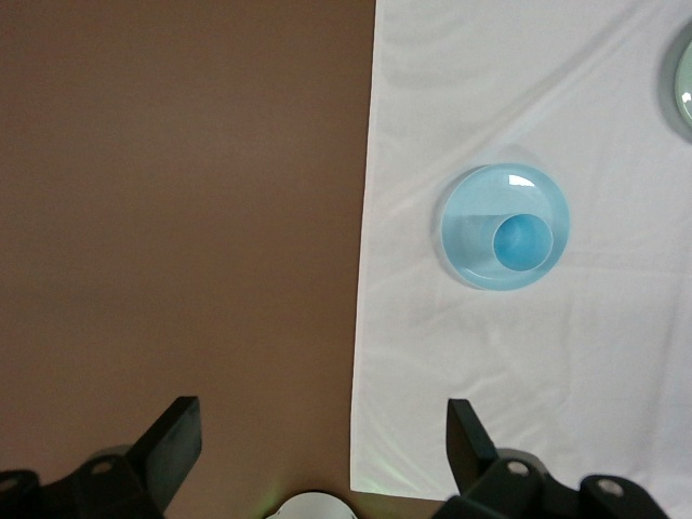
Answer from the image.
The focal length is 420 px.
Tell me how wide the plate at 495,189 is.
about 0.187 m
